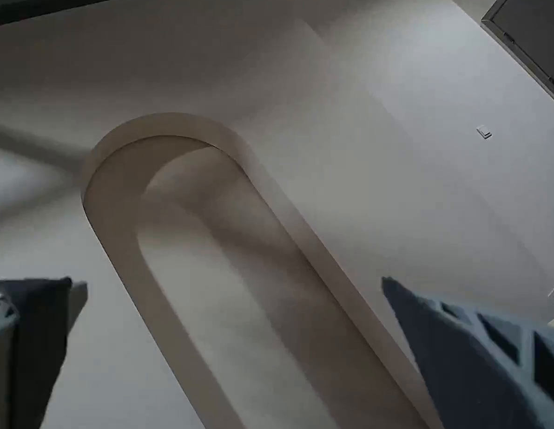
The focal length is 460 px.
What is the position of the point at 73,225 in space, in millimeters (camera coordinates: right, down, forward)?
(-754, 53, 1628)

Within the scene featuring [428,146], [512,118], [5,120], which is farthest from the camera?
[512,118]

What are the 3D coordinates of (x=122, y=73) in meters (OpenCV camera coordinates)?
(-0.725, -0.655, 2.021)

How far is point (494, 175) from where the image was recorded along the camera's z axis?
2.73 meters

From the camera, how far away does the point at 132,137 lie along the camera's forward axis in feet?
6.63

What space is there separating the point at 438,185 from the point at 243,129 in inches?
39.73

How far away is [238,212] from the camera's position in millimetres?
2087

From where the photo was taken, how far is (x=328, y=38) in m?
2.90

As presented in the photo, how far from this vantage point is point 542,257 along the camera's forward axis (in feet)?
8.34

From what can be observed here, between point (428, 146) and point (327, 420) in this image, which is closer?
point (327, 420)

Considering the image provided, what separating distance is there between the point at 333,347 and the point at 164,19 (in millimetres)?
1821

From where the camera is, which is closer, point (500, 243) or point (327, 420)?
point (327, 420)

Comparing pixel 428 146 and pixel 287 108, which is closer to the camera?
pixel 287 108

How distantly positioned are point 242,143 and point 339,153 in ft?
1.56

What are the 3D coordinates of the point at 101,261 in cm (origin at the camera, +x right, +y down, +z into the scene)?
(-63.3, 18.2, 160.2)

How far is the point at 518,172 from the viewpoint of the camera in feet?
9.26

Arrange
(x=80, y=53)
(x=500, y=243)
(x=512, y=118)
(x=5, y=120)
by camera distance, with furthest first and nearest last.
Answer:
1. (x=512, y=118)
2. (x=500, y=243)
3. (x=80, y=53)
4. (x=5, y=120)

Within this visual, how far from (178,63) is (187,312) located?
1196 mm

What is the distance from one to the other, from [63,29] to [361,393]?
2.15 meters

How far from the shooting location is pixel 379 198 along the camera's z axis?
2.12m

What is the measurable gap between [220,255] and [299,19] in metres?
1.53

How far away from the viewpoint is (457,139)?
278.6 centimetres

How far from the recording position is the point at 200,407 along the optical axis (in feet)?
5.47
